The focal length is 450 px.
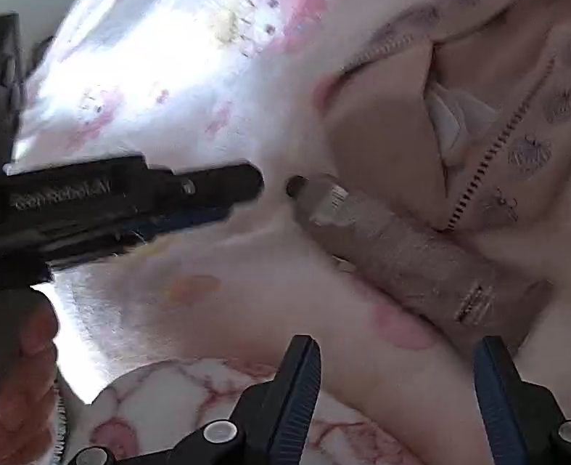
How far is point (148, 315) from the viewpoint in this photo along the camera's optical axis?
0.742 feet

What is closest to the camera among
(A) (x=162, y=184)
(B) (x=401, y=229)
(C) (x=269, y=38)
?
(A) (x=162, y=184)

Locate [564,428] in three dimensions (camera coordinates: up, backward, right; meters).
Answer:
(-0.037, -0.065, 0.049)

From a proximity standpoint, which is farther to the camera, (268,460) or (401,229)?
(401,229)

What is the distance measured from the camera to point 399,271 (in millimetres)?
174

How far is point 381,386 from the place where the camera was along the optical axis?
0.526 feet

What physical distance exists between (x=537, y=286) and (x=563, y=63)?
90mm

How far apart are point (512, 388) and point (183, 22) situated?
34.1 centimetres

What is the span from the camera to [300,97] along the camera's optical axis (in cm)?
24.1

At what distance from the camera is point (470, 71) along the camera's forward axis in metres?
0.176

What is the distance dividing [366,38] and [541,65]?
104 mm

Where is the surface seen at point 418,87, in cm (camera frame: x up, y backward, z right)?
(6.7, -19.0, 5.9)

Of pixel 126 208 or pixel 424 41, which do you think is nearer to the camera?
pixel 126 208

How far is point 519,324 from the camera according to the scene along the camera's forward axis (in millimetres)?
137

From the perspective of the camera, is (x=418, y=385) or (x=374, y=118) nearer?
(x=418, y=385)

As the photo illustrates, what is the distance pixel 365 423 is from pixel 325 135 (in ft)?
0.451

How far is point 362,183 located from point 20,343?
15.7 cm

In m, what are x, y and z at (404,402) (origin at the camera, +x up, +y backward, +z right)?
(-0.064, -0.154, 0.042)

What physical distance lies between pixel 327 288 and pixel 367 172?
0.178 feet

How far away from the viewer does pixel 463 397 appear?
5.58 inches

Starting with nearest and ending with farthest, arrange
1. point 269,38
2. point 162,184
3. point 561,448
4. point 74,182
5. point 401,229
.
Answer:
point 561,448
point 74,182
point 162,184
point 401,229
point 269,38

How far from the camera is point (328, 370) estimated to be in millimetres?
175

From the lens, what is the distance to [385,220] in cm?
18.5
